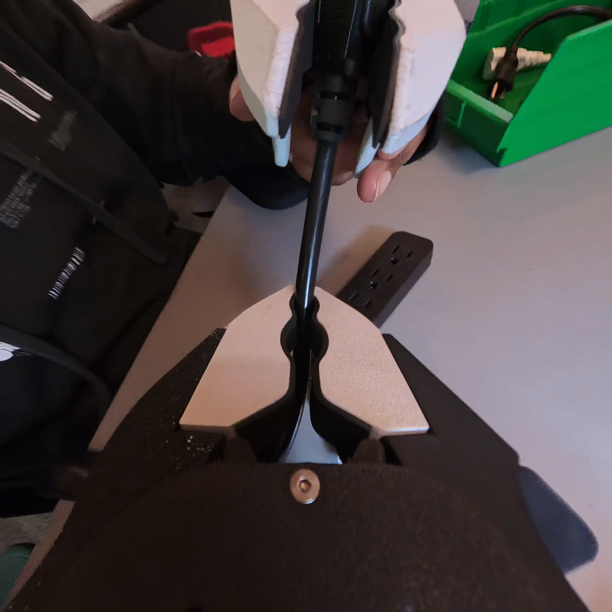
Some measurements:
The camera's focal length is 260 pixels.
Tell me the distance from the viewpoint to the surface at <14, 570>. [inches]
roughly 8.9 inches
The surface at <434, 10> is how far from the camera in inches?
roughly 3.1 inches
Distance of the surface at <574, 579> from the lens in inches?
roughly 4.9 inches
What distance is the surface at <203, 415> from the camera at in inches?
roughly 2.6 inches
